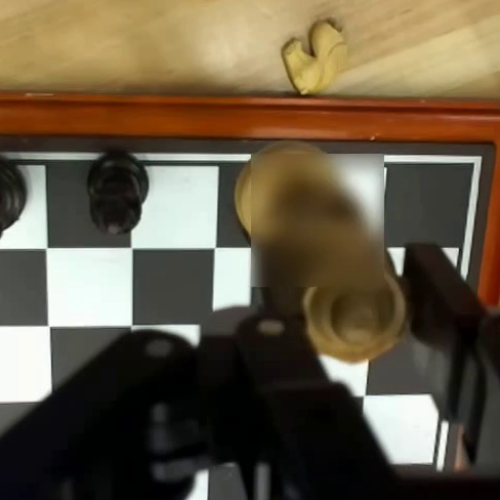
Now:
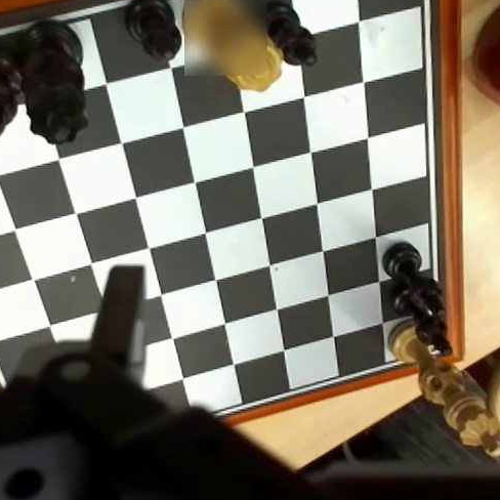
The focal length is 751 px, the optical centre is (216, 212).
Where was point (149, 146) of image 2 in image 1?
[81, 337]
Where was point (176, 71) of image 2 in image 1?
[138, 253]
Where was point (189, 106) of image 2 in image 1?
[144, 300]
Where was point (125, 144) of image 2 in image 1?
[53, 329]
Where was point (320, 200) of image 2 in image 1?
hidden
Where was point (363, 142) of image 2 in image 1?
[357, 399]
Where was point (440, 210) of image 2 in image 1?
out of view
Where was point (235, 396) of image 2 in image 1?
out of view
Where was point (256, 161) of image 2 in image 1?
hidden
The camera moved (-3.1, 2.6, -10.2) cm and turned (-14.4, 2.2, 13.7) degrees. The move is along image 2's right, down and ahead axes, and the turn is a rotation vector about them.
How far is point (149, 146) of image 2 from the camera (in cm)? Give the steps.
Match in image 1: (81, 337)
Lens distortion: small
With the camera's turn undone = (81, 337) rotated by (14.4, -2.2, -13.7) degrees = (64, 181)
Disparity in x = 64 − 149 = -85 px
Pixels from centre = 64 − 216 = -152 px
Depth = (focal length × move right − pixels from centre × move ahead) ÷ disparity = (751 × (-3.1) − (-152) × (-10.2)) ÷ (-85) = (-2328.1 − 1550.4) ÷ (-85) = -3878.5 ÷ (-85) = 45.6 cm
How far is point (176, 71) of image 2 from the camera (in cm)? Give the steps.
Match in image 1: (138, 253)
Lens distortion: small
With the camera's turn undone = (138, 253) rotated by (14.4, -2.2, -13.7) degrees = (97, 85)
Disparity in x = 97 − 176 = -79 px
Pixels from centre = 97 − 216 = -119 px
Depth = (focal length × move right − pixels from centre × move ahead) ÷ disparity = (751 × (-3.1) − (-119) × (-10.2)) ÷ (-79) = (-2328.1 − 1213.8) ÷ (-79) = -3541.9 ÷ (-79) = 44.8 cm
